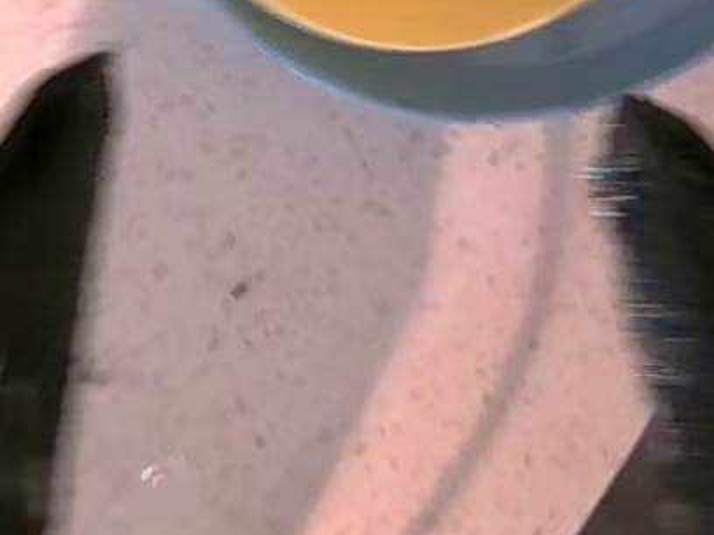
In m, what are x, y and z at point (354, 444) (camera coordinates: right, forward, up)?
(-0.002, 0.319, -0.048)

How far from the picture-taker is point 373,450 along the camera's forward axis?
0.322 m

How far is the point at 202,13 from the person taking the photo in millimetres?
252

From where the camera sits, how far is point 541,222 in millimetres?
311

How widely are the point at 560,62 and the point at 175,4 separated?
9.2 cm

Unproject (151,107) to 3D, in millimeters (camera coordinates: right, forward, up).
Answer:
(-48, 257, 37)

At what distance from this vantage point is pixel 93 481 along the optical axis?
29.5 cm

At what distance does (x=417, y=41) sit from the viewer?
0.222 metres

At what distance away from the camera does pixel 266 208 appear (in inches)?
10.98

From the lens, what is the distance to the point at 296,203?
0.282 metres

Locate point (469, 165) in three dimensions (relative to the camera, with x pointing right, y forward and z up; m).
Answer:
(0.028, 0.295, 0.027)

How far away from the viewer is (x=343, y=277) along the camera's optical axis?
0.295m

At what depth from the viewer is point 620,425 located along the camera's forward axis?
0.354 meters
